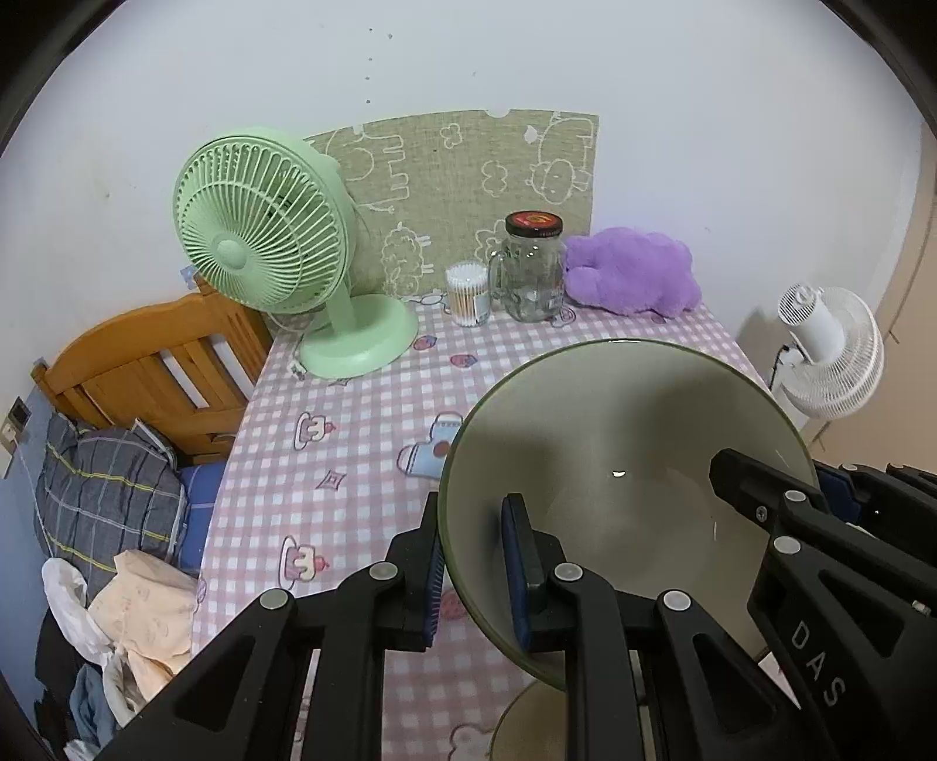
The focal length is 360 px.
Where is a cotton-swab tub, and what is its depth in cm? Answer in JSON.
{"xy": [467, 293], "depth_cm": 44.4}
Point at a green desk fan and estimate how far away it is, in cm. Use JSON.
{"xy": [276, 276], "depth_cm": 27.9}
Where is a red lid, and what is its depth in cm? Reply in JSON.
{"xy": [534, 225], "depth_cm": 38.3}
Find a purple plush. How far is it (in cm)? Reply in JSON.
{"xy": [633, 273], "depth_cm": 44.2}
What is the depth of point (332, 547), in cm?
29.3
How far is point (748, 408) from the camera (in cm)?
10.4
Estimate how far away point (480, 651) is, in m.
0.231
